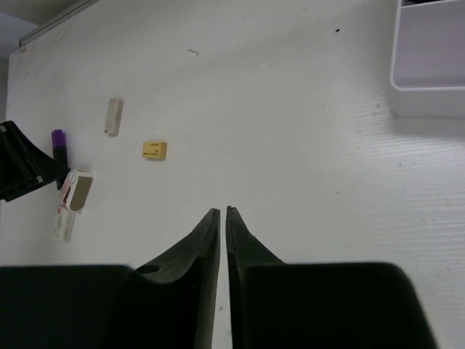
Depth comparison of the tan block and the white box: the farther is the tan block.
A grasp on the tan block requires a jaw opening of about 2.5 centimetres.
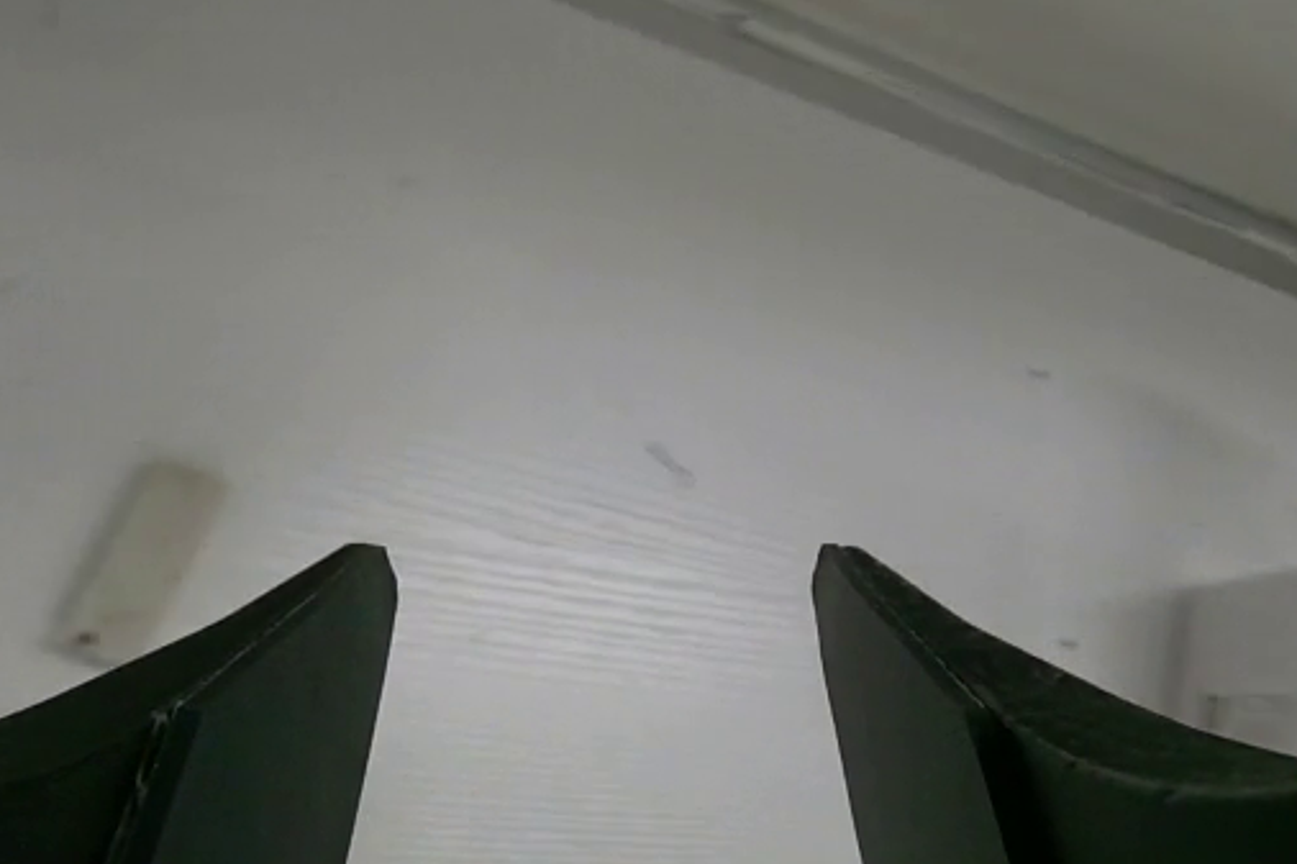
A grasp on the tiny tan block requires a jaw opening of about 2.6 centimetres.
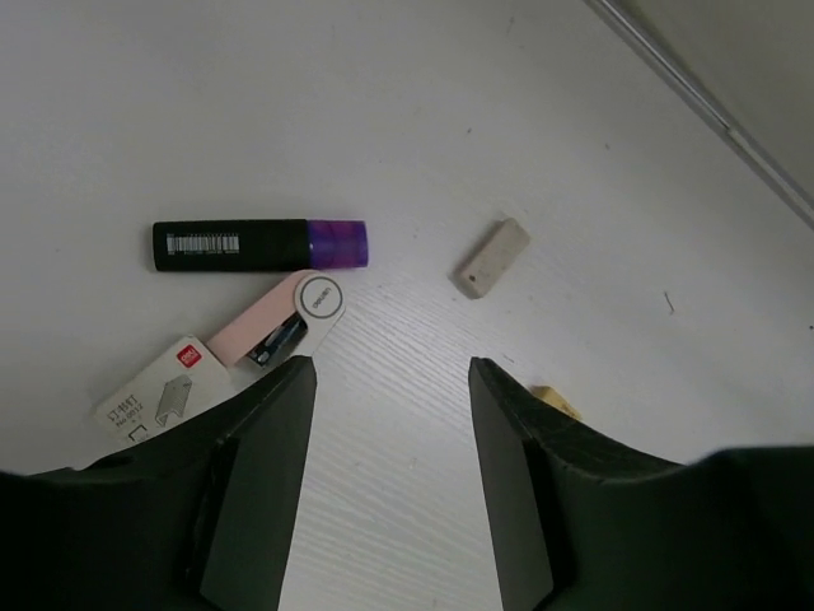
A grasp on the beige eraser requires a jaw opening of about 2.3 centimetres.
